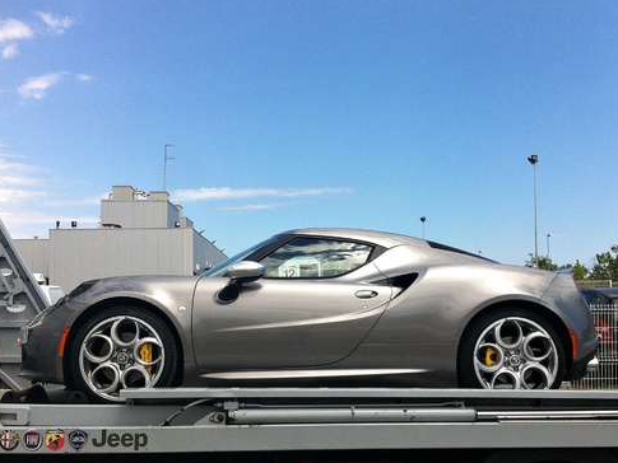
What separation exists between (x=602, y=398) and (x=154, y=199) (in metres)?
31.1

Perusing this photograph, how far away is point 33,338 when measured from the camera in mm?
4065

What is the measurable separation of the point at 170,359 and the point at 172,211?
3169cm

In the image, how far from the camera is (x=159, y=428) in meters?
3.32

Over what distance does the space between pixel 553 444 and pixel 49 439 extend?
8.02ft

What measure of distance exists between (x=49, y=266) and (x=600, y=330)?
24.4 m

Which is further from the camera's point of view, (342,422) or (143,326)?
(143,326)

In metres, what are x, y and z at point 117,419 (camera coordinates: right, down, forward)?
(-0.94, 0.93, 3.47)

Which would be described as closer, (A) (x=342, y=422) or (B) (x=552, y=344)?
(A) (x=342, y=422)

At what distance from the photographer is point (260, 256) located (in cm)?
421

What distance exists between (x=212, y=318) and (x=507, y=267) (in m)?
1.79

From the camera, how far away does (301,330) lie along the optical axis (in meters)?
3.87

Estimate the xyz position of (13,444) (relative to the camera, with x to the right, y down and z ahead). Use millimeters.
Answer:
(-1394, 1007, 3322)

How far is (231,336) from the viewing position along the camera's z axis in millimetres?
3876

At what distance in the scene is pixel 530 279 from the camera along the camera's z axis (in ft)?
13.5

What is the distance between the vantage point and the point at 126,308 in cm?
399

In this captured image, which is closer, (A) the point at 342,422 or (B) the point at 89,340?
(A) the point at 342,422

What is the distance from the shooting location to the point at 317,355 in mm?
3882

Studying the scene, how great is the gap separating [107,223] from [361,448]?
100 feet

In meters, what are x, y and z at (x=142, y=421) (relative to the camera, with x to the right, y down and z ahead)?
(-0.82, 0.94, 3.46)

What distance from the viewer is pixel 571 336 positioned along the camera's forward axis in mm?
4088
